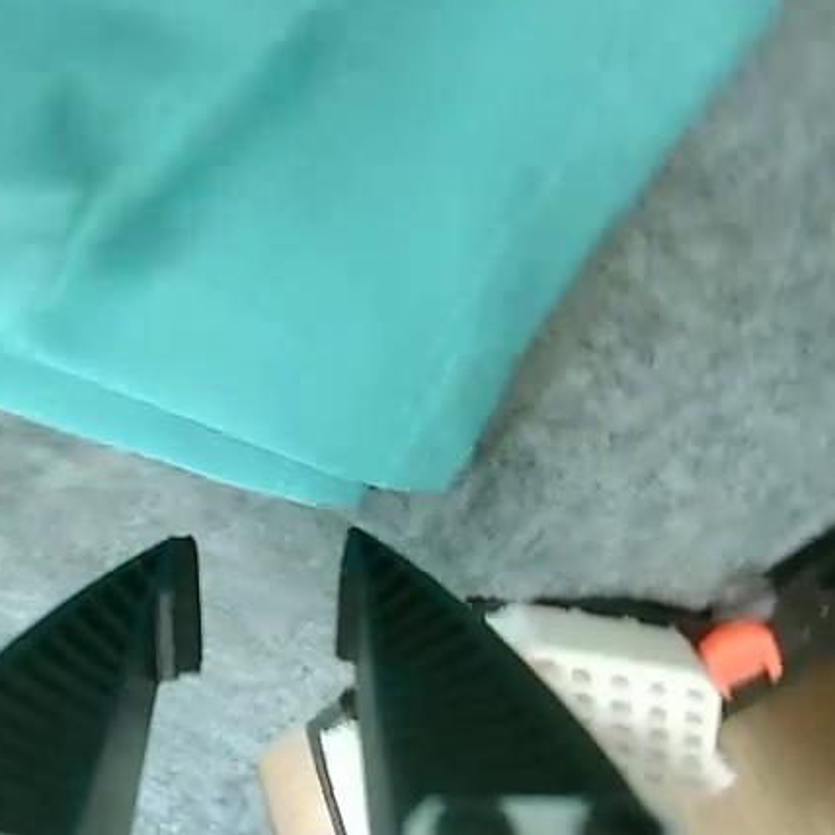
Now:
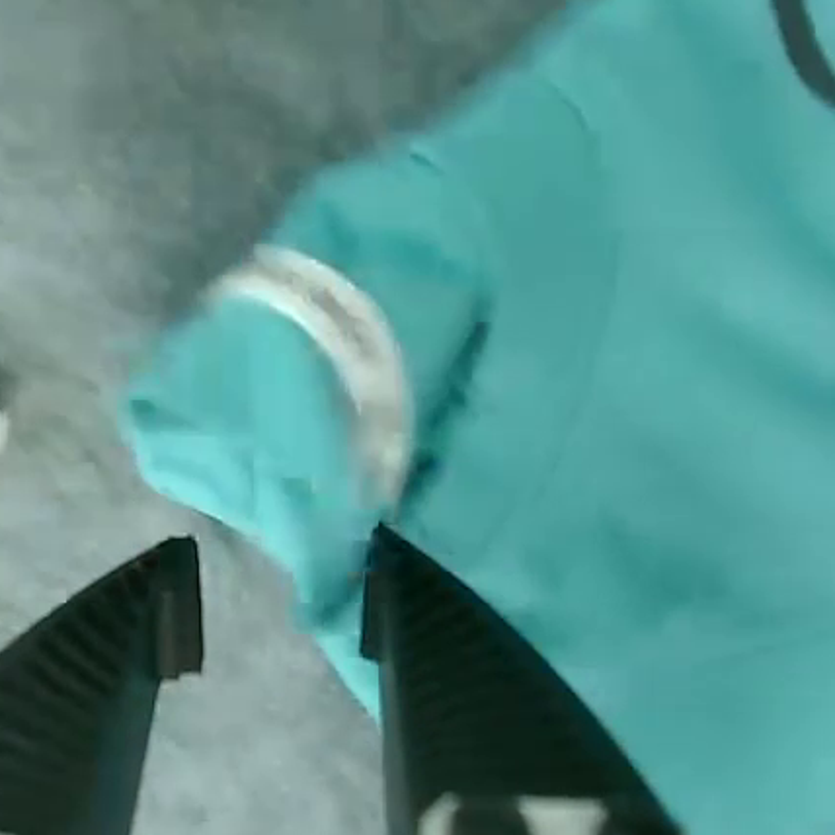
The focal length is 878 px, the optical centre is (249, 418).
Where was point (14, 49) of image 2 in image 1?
out of view
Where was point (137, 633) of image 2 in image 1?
on the gripper
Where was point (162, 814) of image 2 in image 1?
out of view
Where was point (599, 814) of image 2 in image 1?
on the gripper
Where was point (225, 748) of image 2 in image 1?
out of view
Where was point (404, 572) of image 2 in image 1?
on the gripper
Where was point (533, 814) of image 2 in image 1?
on the gripper
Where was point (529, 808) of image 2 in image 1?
on the gripper
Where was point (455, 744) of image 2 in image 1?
on the gripper
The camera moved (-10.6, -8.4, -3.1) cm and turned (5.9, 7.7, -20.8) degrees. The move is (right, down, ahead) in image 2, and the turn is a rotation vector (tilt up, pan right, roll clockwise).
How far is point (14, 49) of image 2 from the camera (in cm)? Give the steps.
Match in image 1: out of view, so can't triangulate
Estimated depth ≈ 13.5 cm
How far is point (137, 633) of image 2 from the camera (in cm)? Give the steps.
Match in image 1: it moves with the camera, so can't triangulate
Estimated depth ≈ 11.0 cm
